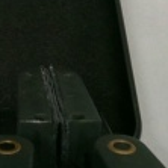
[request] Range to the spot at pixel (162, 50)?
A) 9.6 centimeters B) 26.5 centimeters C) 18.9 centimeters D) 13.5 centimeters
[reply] D
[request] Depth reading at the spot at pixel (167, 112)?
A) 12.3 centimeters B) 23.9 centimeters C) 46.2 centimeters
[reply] A
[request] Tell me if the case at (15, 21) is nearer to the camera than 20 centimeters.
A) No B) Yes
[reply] B
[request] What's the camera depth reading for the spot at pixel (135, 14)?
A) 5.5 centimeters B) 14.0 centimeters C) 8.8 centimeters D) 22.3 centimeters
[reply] B
